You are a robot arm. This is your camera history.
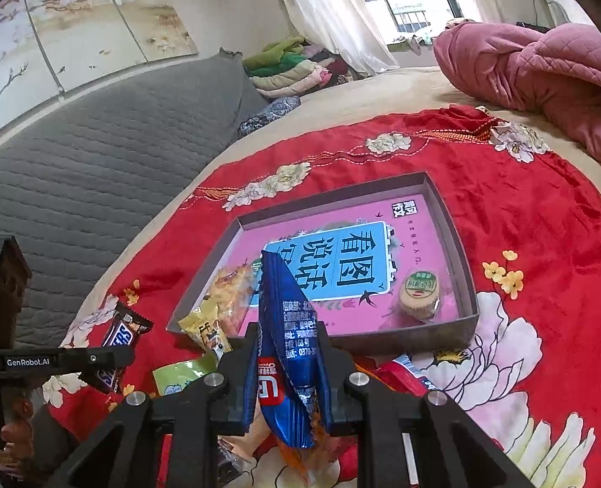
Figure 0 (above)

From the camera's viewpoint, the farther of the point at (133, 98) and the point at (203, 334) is the point at (133, 98).
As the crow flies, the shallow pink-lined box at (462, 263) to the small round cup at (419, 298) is 5 cm.
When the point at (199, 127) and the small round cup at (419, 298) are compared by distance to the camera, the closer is the small round cup at (419, 298).
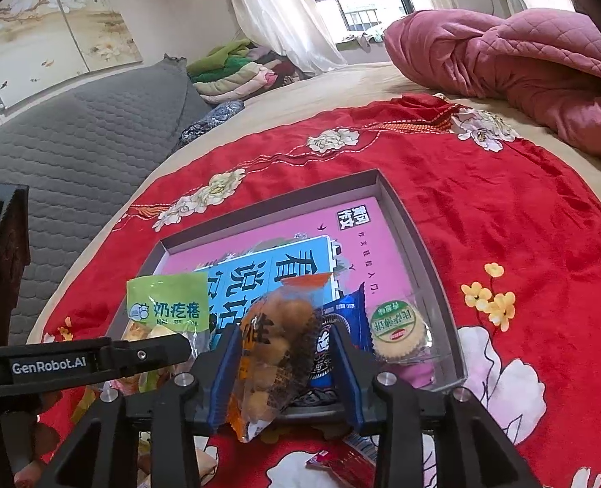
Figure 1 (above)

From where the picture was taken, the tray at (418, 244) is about 17 cm away.
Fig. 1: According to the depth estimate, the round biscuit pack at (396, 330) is 13 cm from the camera.
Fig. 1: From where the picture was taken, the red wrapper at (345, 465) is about 9 cm away.
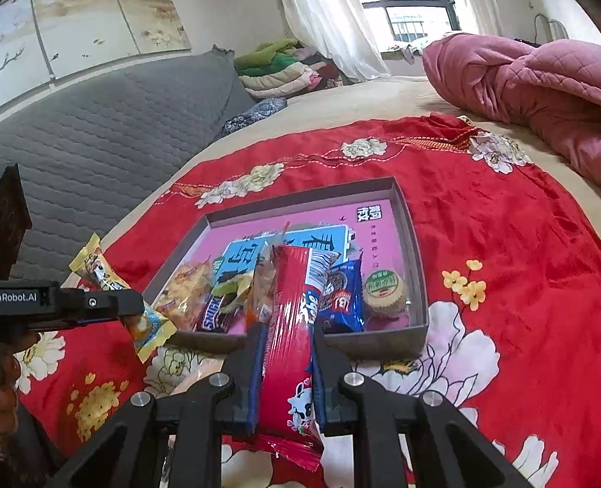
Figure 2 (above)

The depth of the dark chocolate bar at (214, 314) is 23 cm.
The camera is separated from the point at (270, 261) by 20 cm.
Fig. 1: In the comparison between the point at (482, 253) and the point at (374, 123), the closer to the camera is the point at (482, 253).
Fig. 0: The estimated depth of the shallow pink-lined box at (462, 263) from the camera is 19 cm.
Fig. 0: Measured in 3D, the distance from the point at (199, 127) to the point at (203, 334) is 114 cm.
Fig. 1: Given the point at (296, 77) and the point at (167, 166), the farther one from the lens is the point at (296, 77).
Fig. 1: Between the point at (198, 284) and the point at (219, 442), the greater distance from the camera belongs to the point at (198, 284).
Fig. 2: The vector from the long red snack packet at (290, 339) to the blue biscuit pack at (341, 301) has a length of 9 cm.
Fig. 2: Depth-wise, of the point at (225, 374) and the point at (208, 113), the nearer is the point at (225, 374).
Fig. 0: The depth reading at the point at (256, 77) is 163 cm.
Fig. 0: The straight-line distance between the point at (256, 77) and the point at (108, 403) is 203 cm.
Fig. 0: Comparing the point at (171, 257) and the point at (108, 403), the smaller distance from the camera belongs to the point at (108, 403).
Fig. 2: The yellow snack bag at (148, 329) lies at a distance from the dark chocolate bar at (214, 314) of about 8 cm.
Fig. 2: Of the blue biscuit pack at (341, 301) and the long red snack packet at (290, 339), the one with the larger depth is the blue biscuit pack.
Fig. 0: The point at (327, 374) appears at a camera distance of 8 cm.
